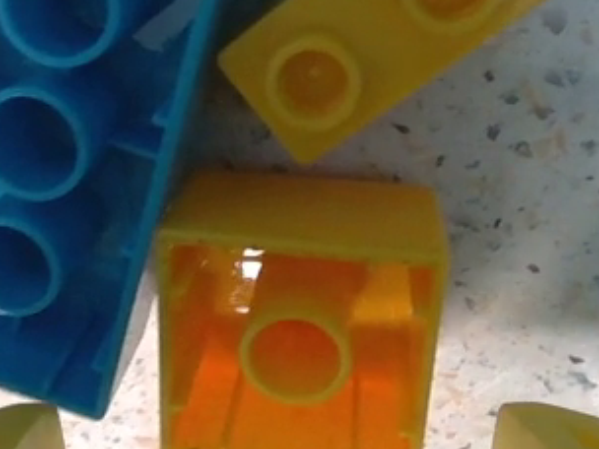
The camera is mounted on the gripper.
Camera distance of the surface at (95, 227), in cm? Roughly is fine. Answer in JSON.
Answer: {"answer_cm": 10}
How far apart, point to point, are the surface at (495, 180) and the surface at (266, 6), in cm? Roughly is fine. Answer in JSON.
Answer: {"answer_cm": 4}
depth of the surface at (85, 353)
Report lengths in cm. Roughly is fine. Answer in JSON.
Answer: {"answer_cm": 10}
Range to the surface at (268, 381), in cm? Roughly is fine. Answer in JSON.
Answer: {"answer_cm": 9}
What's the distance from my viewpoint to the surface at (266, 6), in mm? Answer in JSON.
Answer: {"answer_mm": 96}
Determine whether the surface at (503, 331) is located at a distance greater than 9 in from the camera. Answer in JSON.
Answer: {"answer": false}
